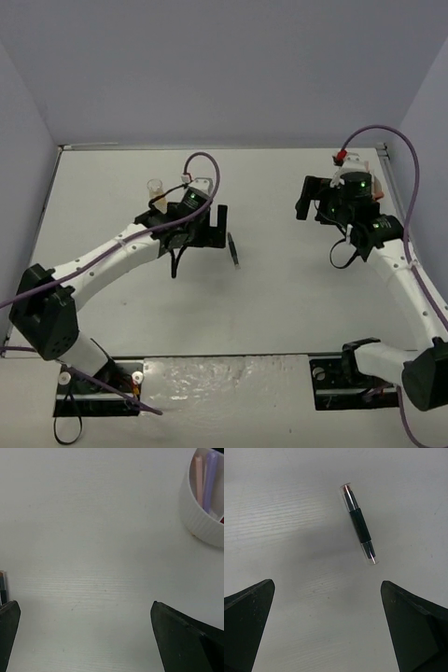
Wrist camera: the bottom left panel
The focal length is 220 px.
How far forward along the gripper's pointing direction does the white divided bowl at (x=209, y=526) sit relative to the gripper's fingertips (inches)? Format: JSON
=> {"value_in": 5.5}
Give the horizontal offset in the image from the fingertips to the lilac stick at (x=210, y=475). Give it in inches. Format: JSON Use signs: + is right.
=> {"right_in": 6.1}
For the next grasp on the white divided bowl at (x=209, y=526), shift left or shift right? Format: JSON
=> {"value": "right"}
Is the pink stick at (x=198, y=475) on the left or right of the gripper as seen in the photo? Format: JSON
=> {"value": "right"}
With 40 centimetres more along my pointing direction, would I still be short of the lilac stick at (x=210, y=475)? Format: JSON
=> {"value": false}
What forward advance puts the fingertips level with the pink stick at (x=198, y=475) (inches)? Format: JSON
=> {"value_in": 7.7}
